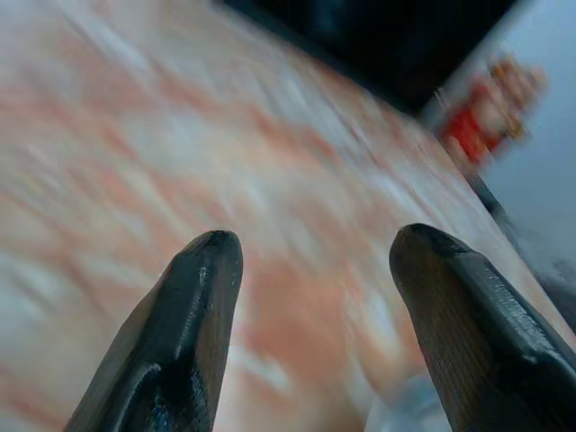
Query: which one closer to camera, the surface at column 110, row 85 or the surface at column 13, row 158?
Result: the surface at column 13, row 158
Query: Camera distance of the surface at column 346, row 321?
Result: approx. 27.3 centimetres
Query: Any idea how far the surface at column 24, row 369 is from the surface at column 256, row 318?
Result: approx. 11.9 centimetres
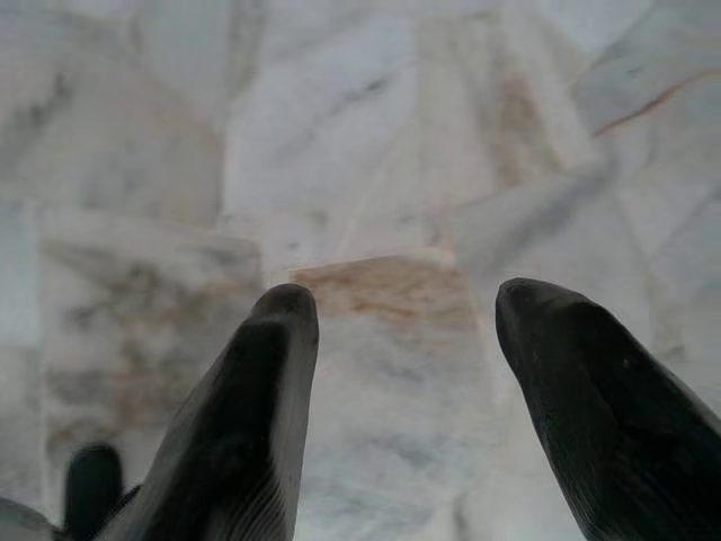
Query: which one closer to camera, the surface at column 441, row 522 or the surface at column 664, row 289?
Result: the surface at column 441, row 522
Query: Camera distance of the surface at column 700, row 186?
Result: approx. 85.4 centimetres
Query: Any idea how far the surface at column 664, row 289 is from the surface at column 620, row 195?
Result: approx. 18.9 centimetres
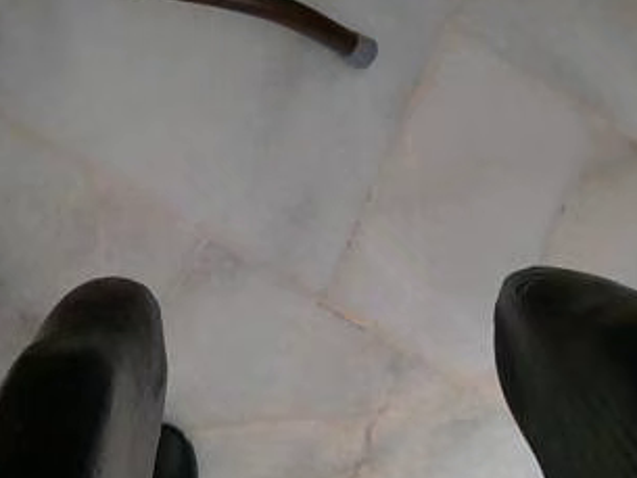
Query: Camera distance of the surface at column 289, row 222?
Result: approx. 67.8 centimetres
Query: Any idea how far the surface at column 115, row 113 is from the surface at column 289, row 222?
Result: approx. 16.7 centimetres
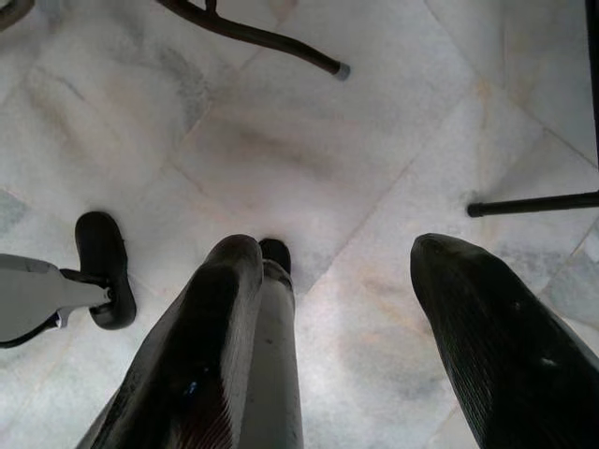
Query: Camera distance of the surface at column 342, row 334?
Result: approx. 63.4 centimetres
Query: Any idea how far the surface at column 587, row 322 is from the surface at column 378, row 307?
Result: approx. 36.6 centimetres
